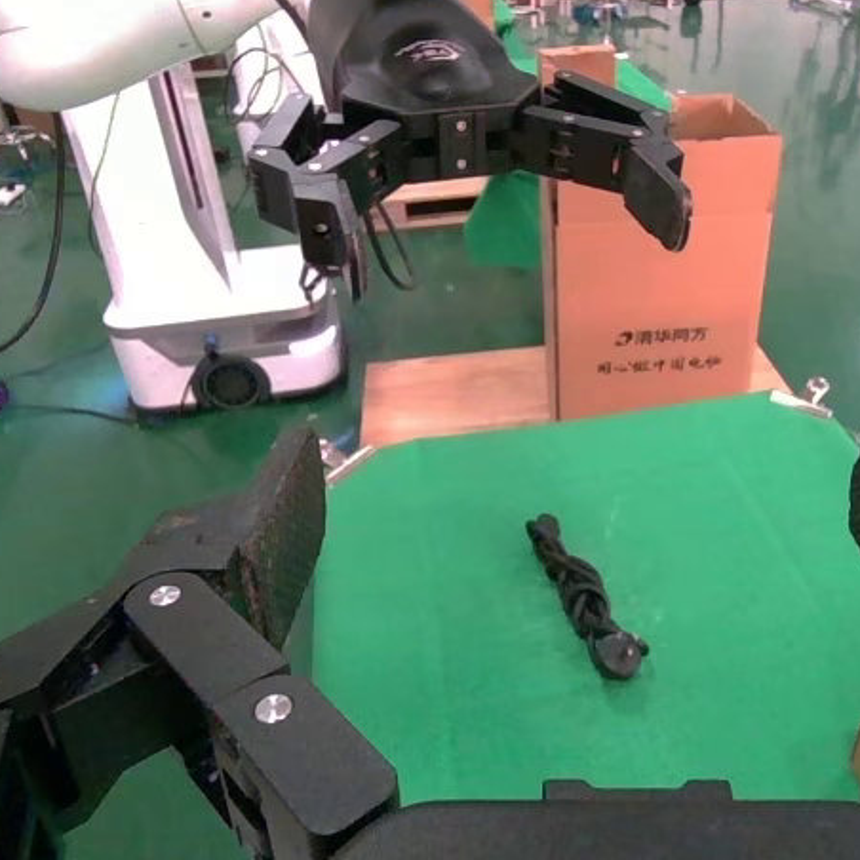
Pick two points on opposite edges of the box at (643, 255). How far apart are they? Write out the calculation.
Real size: about 41.0 cm
Edge pixels: (545, 260), (767, 250)
Size in the image = sqrt((767 - 545)^2 + (260 - 250)^2) = 222 px
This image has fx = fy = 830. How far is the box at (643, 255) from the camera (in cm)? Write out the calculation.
Depth = focal length * real size / size in the image = 830 * 41.0 / 222 = 153.3 cm
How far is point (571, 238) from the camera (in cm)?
147.8
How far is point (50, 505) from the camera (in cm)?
202.7
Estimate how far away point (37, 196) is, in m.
3.827
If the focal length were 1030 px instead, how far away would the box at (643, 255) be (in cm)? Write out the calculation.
Depth = focal length * real size / size in the image = 1030 * 41.0 / 222 = 190.2 cm
